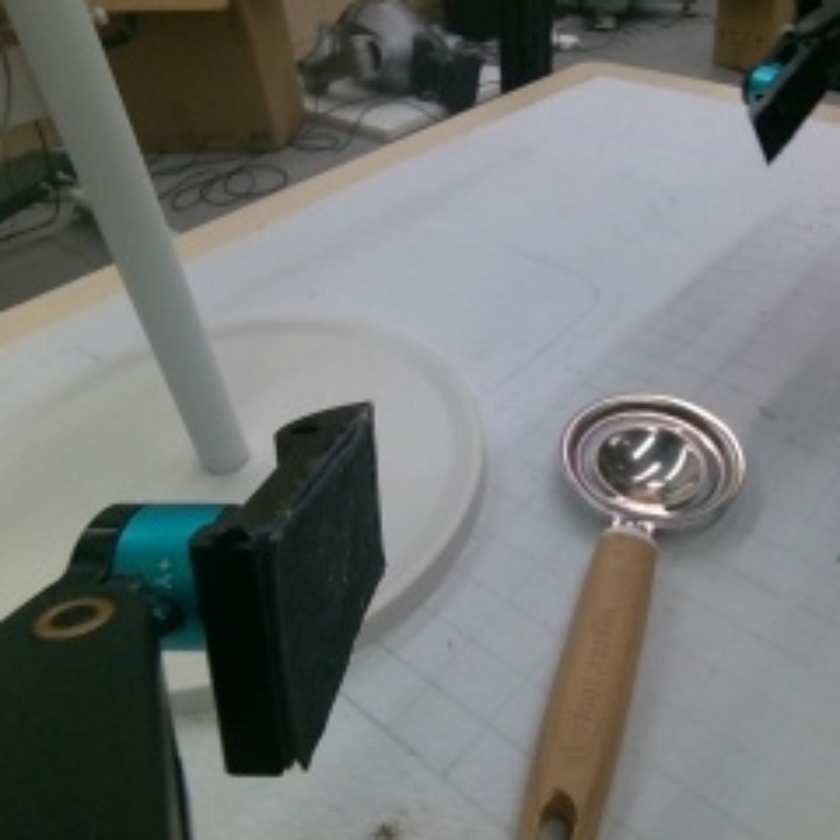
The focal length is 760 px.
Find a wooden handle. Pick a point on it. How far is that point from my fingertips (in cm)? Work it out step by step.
Where the fingertips would meet: at (609, 461), depth ~ 11.2 cm
Wooden handle: at (582, 729), depth ~ 21.1 cm
Forward = object depth - fingertip depth = 21.1 - 11.2 = 9.9 cm
Right of the fingertips ~ 0.2 cm
Down from the fingertips ~ 8.1 cm
Distance = sqrt(forward**2 + right**2 + down**2) = sqrt(9.9**2 + 0.2**2 + 8.1**2) = 12.8 cm
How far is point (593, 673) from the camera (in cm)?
22.2
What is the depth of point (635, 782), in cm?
21.6
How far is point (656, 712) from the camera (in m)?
0.233
